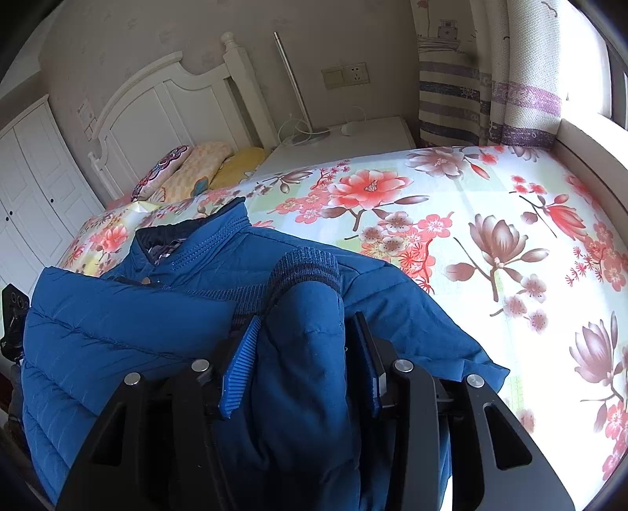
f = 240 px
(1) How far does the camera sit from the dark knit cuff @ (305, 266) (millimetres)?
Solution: 121 millimetres or so.
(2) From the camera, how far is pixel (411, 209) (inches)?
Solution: Maybe 7.8 inches.
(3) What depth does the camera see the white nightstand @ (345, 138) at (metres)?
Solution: The camera is 0.743 metres from the white nightstand @ (345, 138).
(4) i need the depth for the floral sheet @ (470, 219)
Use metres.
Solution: That's 0.170 metres.
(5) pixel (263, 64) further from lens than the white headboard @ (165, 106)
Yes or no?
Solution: no
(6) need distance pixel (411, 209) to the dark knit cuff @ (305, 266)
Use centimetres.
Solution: Somewhere around 12.9 centimetres.
